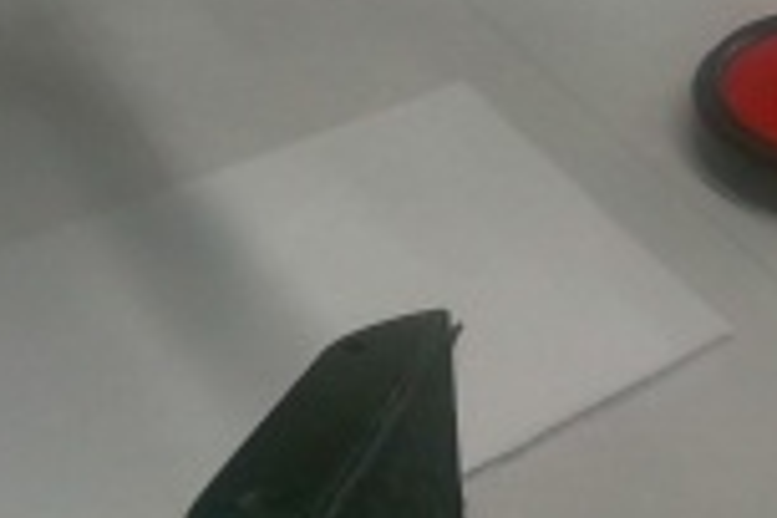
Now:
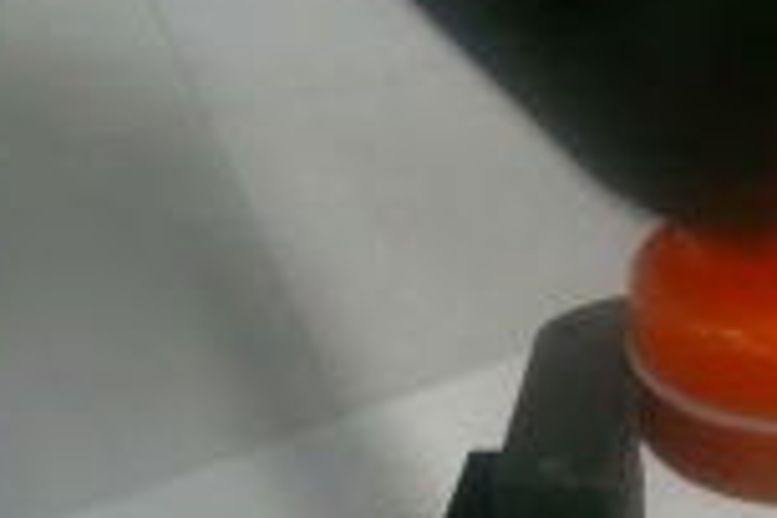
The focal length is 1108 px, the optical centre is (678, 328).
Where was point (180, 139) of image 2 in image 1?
[50, 28]
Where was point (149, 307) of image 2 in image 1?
[29, 133]
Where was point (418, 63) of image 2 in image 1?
out of view
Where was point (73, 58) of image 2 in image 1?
out of view
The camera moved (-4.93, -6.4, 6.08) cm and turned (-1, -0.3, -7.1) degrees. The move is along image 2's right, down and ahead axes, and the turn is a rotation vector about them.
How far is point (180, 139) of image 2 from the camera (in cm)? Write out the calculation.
In image 1: (50, 28)
Lens distortion: small
With the camera's turn undone = (50, 28) rotated by (1, 0.3, 7.1) degrees = (97, -67)
Parallax in y = -67 - 139 = -206 px
Pixels from centre = -67 - 328 = -395 px
Depth = (focal length * move down - pixels from centre * move ahead) / parallax = (1108 * (-6.4) - (-395) * 6.08) / (-206) = (-7091.2 - (-2401.6)) / (-206) = -4689.6 / (-206) = 22.8 cm
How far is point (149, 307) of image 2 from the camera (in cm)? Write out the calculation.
In image 1: (29, 133)
Lens distortion: small
With the camera's turn undone = (29, 133) rotated by (1, 0.3, 7.1) degrees = (65, 35)
Parallax in y = 35 - 307 = -272 px
Pixels from centre = 35 - 328 = -293 px
Depth = (focal length * move down - pixels from centre * move ahead) / parallax = (1108 * (-6.4) - (-293) * 6.08) / (-272) = (-7091.2 - (-1781.44)) / (-272) = -5309.76 / (-272) = 19.5 cm
